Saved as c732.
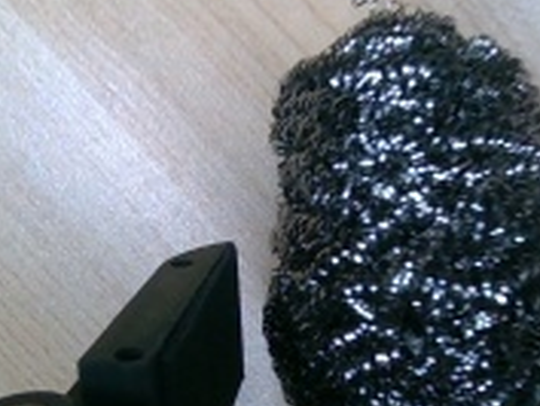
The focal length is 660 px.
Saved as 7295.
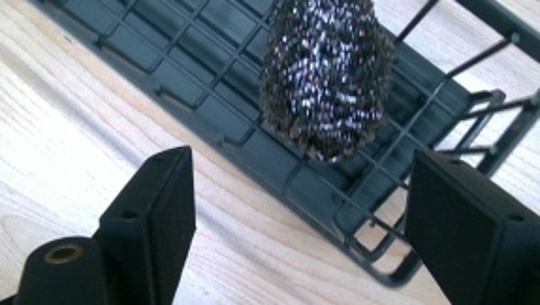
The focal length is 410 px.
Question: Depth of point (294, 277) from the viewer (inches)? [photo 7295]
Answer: 9.0 inches.

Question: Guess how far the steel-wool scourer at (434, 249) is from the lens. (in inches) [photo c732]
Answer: 3.0 inches.

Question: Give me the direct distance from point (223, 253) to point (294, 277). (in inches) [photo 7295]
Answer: 1.7 inches.

